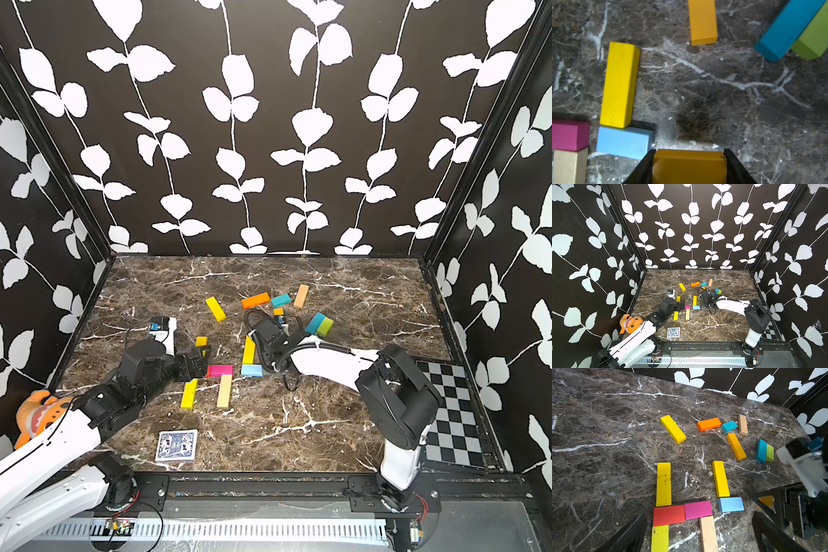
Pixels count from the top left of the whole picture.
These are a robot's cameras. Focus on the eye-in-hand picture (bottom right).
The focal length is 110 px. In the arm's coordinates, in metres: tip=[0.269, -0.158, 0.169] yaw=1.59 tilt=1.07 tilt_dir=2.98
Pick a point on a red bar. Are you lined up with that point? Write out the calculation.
Red bar: at (669, 515)
Going straight down, the gripper lands at: (675, 524)
Offset right in the image ≈ -0.015 m
Offset up in the image ≈ 0.014 m
Image right, in the arm's axes = (cos(yaw), sin(yaw)) = (cos(1.59), sin(1.59)) = (-0.019, 1.000)
Image up, in the arm's axes = (-sin(yaw), cos(yaw)) = (-1.000, -0.019)
Move = offset right * image right + offset up * image up = -0.015 * (-0.019, 1.000) + 0.014 * (-1.000, -0.019) = (-0.014, -0.015) m
Target = tip + move = (0.269, -0.158) + (-0.014, -0.015) = (0.255, -0.173) m
Length of the move = sqrt((-0.014)^2 + (-0.015)^2) = 0.021 m
Lined up (within 0.02 m)? 0.021 >= 0.02, so no
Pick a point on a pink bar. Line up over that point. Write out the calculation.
Pink bar: at (698, 510)
Going straight down, the gripper lands at: (675, 524)
Offset right in the image ≈ 0.044 m
Offset up in the image ≈ 0.025 m
Image right, in the arm's axes = (cos(yaw), sin(yaw)) = (cos(1.59), sin(1.59)) = (-0.019, 1.000)
Image up, in the arm's axes = (-sin(yaw), cos(yaw)) = (-1.000, -0.019)
Move = offset right * image right + offset up * image up = 0.044 * (-0.019, 1.000) + 0.025 * (-1.000, -0.019) = (-0.026, 0.044) m
Target = tip + move = (0.269, -0.158) + (-0.026, 0.044) = (0.243, -0.114) m
Length of the move = sqrt((-0.026)^2 + 0.044^2) = 0.051 m
Lined up before moving (within 0.02 m)? 0.051 >= 0.02, so no
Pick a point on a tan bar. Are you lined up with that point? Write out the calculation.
Tan bar: at (708, 536)
Going straight down, the gripper lands at: (675, 524)
Offset right in the image ≈ 0.067 m
Offset up in the image ≈ -0.018 m
Image right, in the arm's axes = (cos(yaw), sin(yaw)) = (cos(1.59), sin(1.59)) = (-0.019, 1.000)
Image up, in the arm's axes = (-sin(yaw), cos(yaw)) = (-1.000, -0.019)
Move = offset right * image right + offset up * image up = 0.067 * (-0.019, 1.000) + (-0.018) * (-1.000, -0.019) = (0.017, 0.067) m
Target = tip + move = (0.269, -0.158) + (0.017, 0.067) = (0.286, -0.091) m
Length of the move = sqrt(0.017^2 + 0.067^2) = 0.069 m
Lined up (within 0.02 m)? 0.069 >= 0.02, so no
